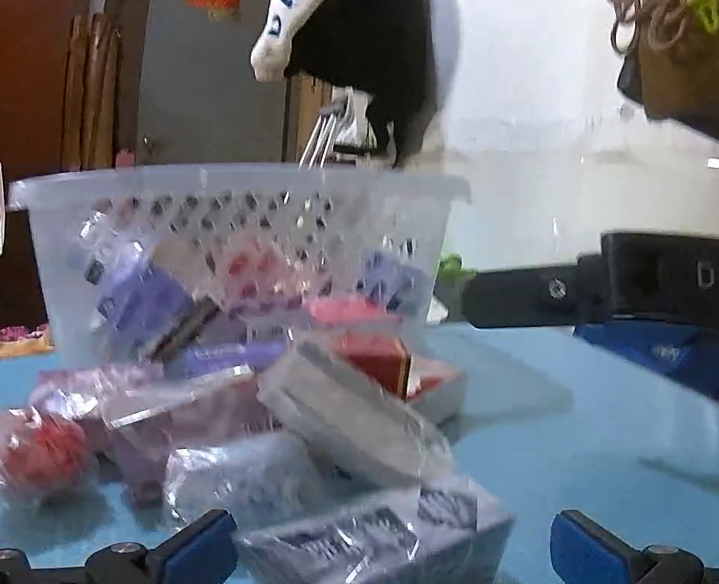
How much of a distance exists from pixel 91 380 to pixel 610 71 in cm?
96.2

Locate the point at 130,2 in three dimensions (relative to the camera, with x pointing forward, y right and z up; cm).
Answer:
(245.5, -119.9, 157.3)

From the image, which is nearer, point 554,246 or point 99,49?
point 554,246

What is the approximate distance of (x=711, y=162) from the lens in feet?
2.267

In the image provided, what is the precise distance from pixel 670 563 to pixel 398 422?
12.4 cm

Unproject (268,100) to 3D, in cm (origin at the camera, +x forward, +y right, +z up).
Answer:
(276.7, -47.5, 101.7)

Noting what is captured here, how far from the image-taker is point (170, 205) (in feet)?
0.921

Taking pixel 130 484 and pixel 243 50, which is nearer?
pixel 130 484

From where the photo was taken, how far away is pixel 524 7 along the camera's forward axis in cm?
107.9

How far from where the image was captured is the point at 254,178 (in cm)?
28.6

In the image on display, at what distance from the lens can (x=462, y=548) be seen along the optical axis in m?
0.129

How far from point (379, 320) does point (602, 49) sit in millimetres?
830

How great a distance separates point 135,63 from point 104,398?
9.005ft

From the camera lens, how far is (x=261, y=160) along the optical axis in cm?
281.8

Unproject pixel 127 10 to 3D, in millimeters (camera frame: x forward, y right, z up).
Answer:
(2467, -1209, 1529)

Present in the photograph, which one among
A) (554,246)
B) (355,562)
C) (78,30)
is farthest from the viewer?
(78,30)

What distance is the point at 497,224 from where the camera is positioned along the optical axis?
1206mm

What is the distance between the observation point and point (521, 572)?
0.169 meters

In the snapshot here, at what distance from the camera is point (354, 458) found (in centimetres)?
18.1

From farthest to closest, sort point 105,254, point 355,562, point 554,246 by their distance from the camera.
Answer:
point 554,246
point 105,254
point 355,562

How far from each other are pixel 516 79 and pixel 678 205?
20.31 inches

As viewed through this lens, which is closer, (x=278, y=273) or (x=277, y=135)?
(x=278, y=273)

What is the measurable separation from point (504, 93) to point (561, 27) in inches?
8.75
